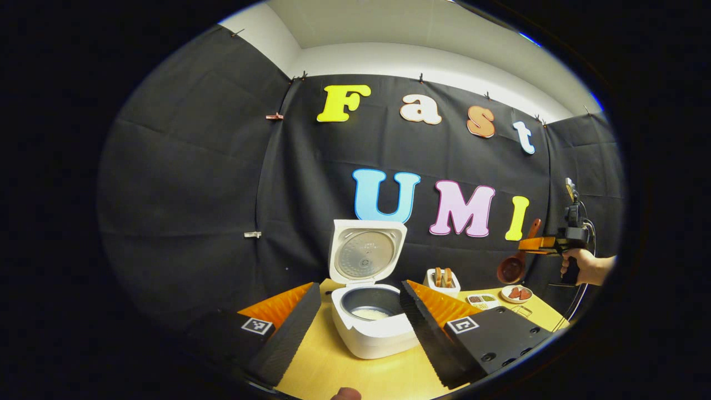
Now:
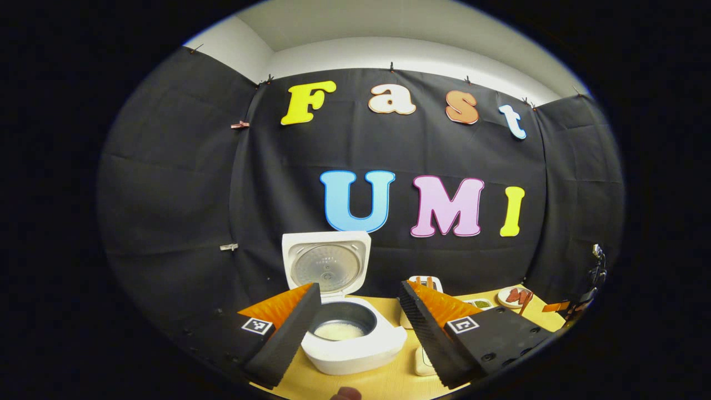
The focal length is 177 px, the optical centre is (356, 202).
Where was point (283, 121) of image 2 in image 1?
[319, 118]
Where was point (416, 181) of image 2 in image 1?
[438, 184]
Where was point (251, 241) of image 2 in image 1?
[276, 230]
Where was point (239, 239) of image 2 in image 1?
[262, 228]
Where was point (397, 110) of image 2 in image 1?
[425, 120]
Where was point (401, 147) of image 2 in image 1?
[427, 153]
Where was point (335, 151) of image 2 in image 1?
[367, 151]
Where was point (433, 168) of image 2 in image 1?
[453, 174]
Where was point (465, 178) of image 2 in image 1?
[480, 185]
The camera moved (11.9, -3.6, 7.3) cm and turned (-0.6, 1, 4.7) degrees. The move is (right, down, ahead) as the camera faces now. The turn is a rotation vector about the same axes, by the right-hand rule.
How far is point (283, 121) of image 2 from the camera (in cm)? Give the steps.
In image 1: (319, 118)
Lens distortion: too large to triangulate
Depth ≈ 79.8 cm
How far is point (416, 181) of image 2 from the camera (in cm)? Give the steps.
In image 1: (438, 184)
Lens distortion: too large to triangulate
Depth ≈ 74.0 cm
